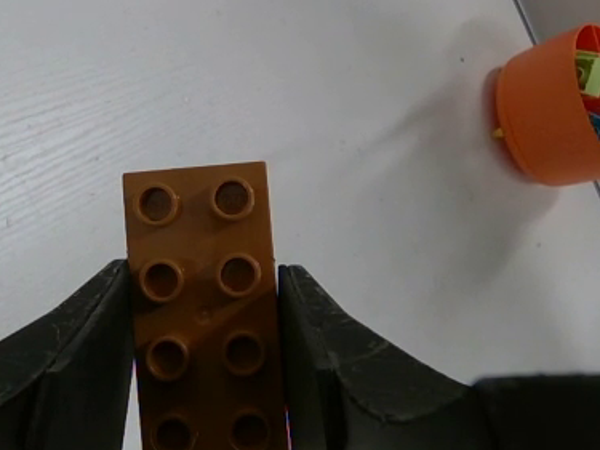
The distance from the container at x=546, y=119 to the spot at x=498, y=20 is 6.6 in.
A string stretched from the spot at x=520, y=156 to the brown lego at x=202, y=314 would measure 22.0 in.
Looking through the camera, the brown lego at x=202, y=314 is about 5.4 in away.
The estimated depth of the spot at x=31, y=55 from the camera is 13.1 in.
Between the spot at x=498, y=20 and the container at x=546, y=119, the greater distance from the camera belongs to the spot at x=498, y=20.
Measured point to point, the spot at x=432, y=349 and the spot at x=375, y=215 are 4.7 in apart.
